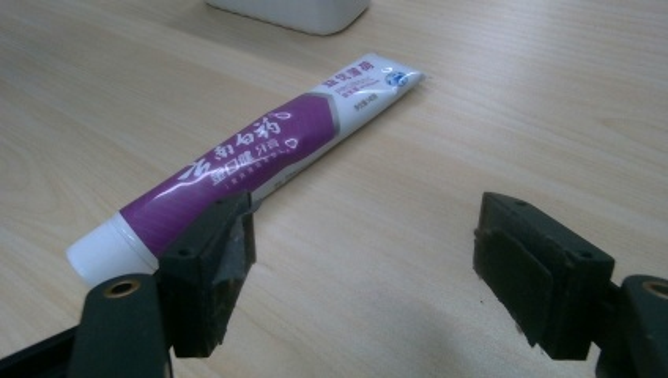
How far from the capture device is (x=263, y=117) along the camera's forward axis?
169mm

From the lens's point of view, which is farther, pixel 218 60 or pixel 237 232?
pixel 218 60

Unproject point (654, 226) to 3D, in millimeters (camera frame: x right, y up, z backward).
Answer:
(142, -16, -150)

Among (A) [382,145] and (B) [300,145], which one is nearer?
(B) [300,145]

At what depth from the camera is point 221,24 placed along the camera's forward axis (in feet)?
0.90

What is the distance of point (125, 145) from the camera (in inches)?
8.01

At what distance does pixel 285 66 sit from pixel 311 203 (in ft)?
0.38

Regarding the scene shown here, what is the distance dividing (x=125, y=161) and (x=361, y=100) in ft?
0.46

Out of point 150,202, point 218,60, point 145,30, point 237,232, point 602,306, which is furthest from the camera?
point 145,30

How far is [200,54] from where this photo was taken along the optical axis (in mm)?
252

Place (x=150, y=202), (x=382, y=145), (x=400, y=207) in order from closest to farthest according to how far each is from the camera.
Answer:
(x=150, y=202), (x=400, y=207), (x=382, y=145)

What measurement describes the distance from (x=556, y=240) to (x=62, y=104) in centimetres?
28.8

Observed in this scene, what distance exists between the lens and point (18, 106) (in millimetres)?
233

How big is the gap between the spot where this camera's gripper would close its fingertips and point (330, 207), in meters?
0.06

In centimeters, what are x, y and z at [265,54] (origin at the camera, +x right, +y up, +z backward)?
(-4.9, 9.7, -24.6)

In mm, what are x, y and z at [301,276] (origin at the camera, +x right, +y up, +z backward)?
(-14, -38, -148)

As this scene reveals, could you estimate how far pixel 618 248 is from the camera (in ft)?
0.48

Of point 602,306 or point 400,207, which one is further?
point 400,207

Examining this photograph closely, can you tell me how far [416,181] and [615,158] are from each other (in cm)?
10.2

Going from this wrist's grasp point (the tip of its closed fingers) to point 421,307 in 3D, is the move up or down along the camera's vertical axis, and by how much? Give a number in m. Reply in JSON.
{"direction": "down", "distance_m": 0.041}

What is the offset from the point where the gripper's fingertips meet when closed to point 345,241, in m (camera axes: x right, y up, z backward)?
(-0.003, -0.018, -0.044)

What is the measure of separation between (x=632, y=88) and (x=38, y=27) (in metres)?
0.45

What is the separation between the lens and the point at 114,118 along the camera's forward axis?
0.22 metres

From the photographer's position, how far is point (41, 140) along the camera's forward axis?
0.694 ft

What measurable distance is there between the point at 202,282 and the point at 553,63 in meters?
0.25

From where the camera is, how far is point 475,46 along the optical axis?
0.766ft

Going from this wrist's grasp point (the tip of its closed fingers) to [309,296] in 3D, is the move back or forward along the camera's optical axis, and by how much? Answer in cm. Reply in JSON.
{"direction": "forward", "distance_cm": 3.1}
